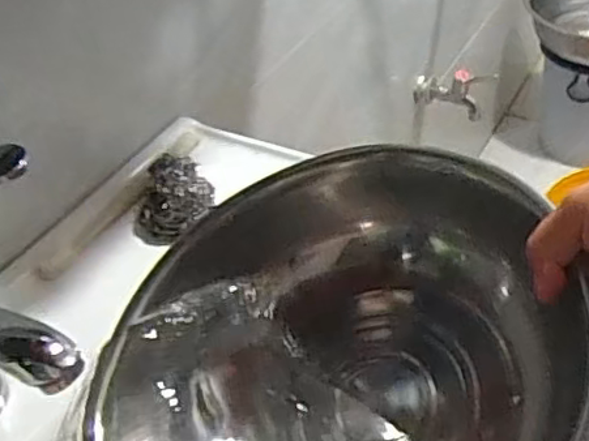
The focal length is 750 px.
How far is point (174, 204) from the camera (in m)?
0.564
